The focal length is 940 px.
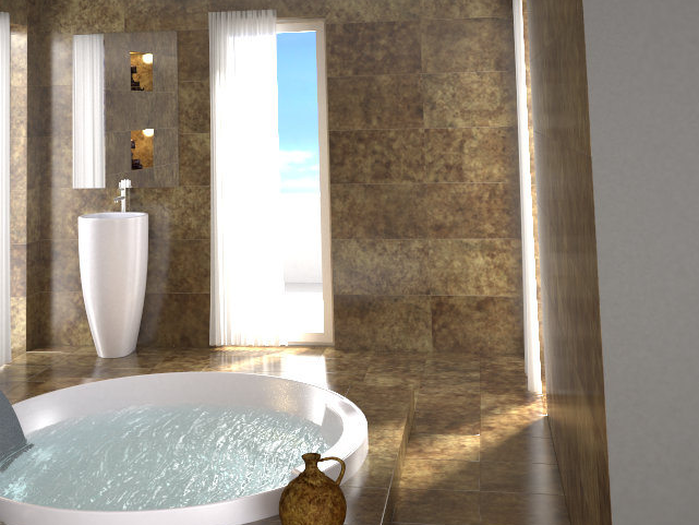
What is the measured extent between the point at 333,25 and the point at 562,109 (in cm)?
333

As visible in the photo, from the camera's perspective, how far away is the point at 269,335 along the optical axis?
6518 mm

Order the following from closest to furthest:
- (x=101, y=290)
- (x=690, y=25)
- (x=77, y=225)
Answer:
(x=690, y=25)
(x=101, y=290)
(x=77, y=225)

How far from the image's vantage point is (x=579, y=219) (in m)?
2.79

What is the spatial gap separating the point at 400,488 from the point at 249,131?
113 inches

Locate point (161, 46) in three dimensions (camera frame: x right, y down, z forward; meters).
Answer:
(-1.30, -1.46, 6.35)

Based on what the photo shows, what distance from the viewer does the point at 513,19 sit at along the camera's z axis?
6016mm

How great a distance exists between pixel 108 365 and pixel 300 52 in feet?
53.6

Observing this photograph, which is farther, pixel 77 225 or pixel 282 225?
pixel 282 225

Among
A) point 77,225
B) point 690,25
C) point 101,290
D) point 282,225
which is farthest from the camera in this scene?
point 282,225

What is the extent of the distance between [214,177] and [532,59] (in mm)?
2591

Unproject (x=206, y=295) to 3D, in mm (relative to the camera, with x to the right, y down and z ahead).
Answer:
(-964, 210, 6582)

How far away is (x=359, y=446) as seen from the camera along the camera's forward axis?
413 centimetres

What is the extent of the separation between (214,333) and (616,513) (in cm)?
433

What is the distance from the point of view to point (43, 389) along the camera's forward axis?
5.29m

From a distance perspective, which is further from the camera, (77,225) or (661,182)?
(77,225)

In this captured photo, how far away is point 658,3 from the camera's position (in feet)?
7.54

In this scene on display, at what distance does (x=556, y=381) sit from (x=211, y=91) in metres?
3.18

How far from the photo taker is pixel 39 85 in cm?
651

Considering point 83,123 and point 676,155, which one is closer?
point 676,155

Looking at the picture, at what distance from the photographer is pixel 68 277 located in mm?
6705

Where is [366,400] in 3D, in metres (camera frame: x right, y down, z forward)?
(0.08, 0.65, 5.03)

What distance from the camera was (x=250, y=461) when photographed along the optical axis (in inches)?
172
